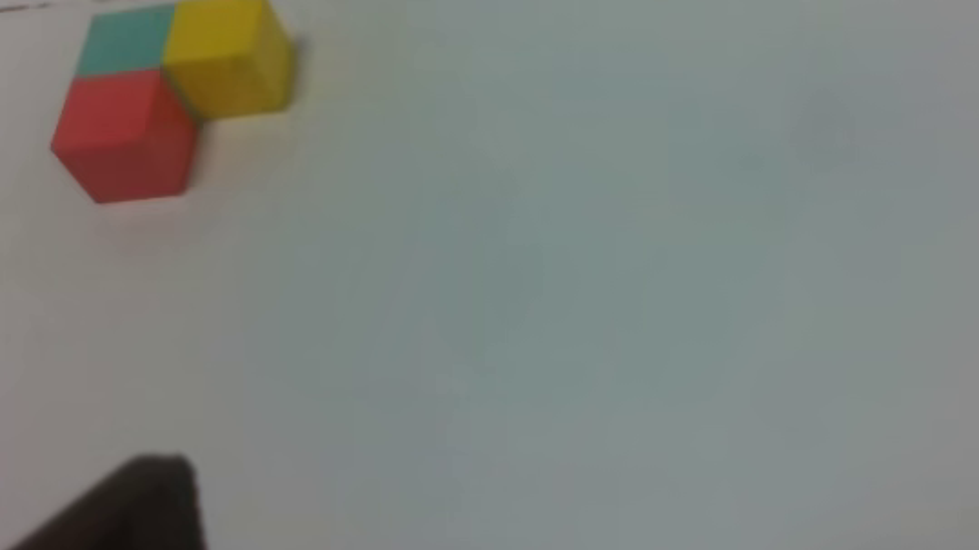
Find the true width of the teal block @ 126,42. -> 1.5 in
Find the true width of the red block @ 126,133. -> 2.4 in
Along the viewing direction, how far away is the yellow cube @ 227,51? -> 19.0 in
